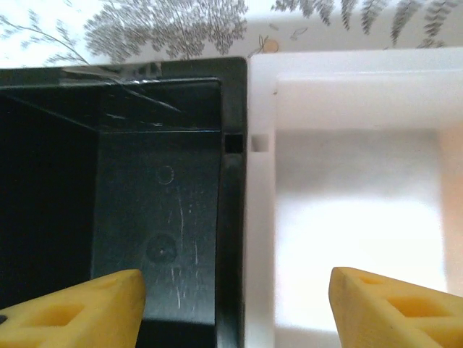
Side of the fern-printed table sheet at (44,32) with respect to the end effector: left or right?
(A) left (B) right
A

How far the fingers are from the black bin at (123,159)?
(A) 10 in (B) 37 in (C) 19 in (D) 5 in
D

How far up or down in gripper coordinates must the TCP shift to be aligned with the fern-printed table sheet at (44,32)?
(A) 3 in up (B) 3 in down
A

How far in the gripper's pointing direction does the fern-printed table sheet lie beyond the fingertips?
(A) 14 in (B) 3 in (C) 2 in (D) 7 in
D

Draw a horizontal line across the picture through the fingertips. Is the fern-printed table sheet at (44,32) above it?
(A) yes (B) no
A

